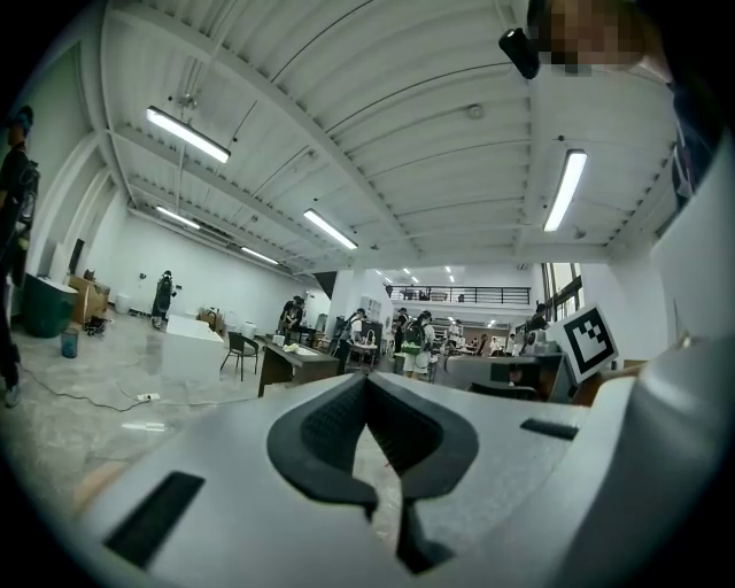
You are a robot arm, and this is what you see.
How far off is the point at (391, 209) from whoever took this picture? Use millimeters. 2511 mm
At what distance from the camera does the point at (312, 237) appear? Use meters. 3.682 m
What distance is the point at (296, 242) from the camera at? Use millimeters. 4223 mm
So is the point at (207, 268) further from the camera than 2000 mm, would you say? Yes
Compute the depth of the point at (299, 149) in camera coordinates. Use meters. 1.610 m
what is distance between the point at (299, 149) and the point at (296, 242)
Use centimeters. 283.2 cm
